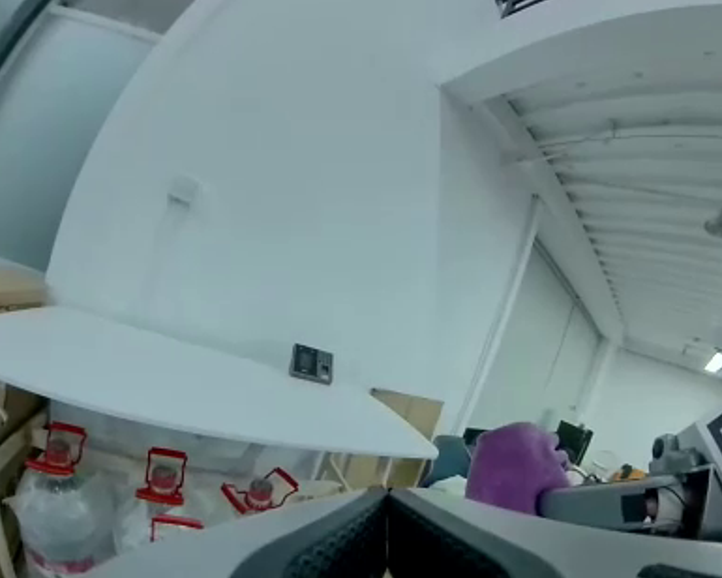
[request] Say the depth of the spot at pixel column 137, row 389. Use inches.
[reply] Approximately 17.6 in
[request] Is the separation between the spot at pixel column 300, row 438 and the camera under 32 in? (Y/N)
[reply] Y
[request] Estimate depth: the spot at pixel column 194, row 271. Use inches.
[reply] Approximately 38.8 in
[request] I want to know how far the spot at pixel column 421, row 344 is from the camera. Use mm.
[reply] Approximately 1580 mm
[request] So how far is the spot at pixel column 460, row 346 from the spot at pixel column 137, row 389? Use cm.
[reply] Approximately 173.5 cm
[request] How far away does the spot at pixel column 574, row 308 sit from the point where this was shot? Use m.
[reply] Approximately 3.168 m
